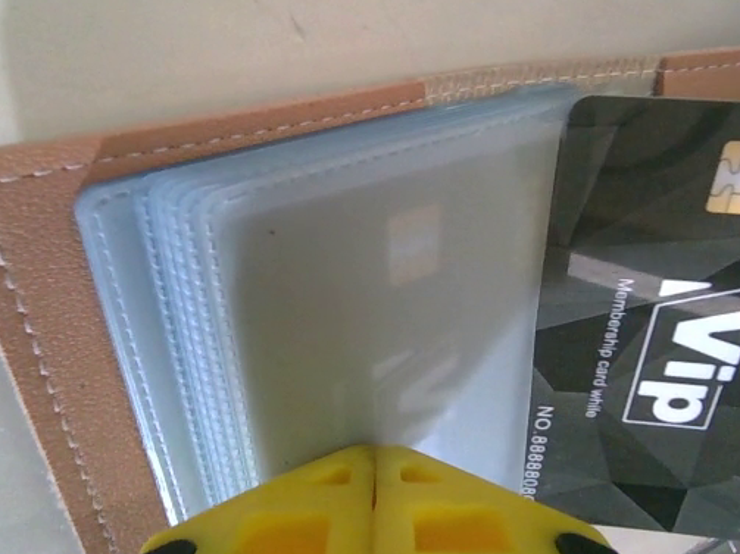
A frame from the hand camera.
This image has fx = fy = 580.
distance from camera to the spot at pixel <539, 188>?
I'd estimate 0.087 metres.
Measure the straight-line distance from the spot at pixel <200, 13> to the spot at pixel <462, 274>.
I'd say 0.049 metres.
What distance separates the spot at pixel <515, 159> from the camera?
Somewhere near 0.082 metres.
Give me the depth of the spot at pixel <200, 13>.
That's 0.064 metres.
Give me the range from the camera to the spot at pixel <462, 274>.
Roughly 0.085 metres from the viewpoint.
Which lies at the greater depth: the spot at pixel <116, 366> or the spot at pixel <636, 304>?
The spot at pixel <636, 304> is further away.
